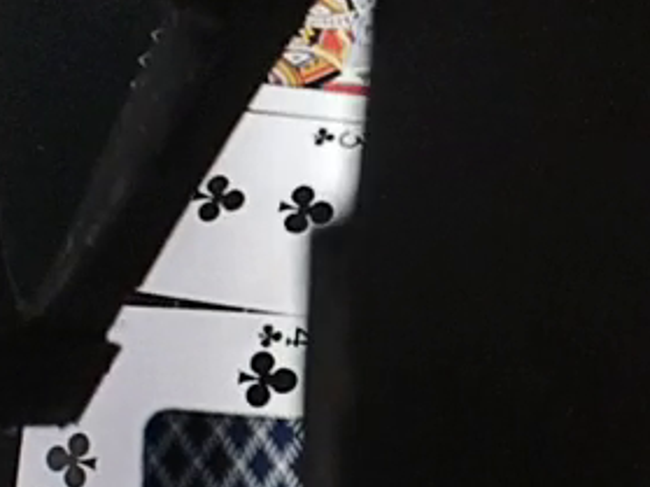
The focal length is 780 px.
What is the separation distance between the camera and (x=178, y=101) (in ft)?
0.35

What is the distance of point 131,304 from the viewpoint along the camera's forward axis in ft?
0.72

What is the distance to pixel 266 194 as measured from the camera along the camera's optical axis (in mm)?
226

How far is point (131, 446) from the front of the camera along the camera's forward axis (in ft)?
0.66

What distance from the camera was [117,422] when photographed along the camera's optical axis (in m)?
0.20

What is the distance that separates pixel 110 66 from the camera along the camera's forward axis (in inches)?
10.15

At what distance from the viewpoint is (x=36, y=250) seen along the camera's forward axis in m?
0.23

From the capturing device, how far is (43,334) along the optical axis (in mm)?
101

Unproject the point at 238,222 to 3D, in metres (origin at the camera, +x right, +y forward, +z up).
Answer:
(-0.025, 0.223, 0.006)

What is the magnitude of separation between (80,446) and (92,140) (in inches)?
3.79

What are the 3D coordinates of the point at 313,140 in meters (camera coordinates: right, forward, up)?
(-0.004, 0.231, 0.030)

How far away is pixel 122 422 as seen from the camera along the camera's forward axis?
0.667ft

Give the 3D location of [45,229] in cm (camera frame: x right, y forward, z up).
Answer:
(-8.7, 23.4, 0.5)

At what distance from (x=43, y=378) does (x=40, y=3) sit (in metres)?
0.22
